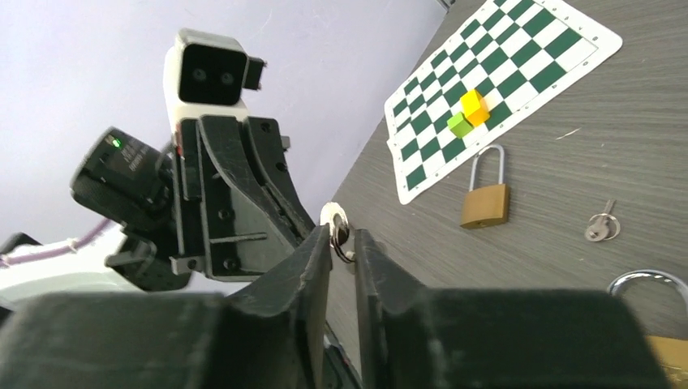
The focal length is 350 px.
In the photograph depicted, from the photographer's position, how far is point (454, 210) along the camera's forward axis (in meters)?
0.46

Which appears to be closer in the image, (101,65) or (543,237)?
(543,237)

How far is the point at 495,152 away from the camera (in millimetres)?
450

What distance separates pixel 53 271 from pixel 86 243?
38 millimetres

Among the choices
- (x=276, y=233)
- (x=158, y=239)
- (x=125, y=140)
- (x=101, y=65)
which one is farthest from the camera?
(x=101, y=65)

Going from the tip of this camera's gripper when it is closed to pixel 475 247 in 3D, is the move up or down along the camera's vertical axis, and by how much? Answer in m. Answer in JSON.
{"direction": "down", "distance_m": 0.043}

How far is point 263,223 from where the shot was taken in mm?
185

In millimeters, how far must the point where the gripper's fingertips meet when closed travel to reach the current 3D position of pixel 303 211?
43

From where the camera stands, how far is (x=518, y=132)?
0.44m

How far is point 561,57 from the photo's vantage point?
43.8 cm

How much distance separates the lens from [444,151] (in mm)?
532

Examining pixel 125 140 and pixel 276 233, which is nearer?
pixel 276 233

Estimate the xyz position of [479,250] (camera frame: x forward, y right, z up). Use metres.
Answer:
(0.398, 0.152, -0.062)

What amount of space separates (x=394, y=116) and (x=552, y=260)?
456 millimetres

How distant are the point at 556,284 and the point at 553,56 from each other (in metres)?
0.30

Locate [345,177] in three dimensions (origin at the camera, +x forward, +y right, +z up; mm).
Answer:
(758, -2, 39)

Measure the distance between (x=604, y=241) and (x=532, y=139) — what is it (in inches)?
6.14

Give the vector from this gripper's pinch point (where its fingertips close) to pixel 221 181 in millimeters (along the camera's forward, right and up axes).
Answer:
(64, -73, 25)

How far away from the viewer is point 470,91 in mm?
553

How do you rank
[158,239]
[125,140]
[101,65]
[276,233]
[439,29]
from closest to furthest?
[276,233] < [125,140] < [158,239] < [101,65] < [439,29]

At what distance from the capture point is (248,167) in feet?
0.67

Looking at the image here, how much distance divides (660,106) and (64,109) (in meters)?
0.82

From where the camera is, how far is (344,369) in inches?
18.50

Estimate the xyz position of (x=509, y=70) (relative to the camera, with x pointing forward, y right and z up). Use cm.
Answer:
(50.2, 23.6, 18.0)

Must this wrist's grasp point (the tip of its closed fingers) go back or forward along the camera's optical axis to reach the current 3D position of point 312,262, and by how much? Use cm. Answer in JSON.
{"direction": "back", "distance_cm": 4.4}

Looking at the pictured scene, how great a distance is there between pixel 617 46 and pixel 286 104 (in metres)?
0.55

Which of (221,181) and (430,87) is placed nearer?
(221,181)
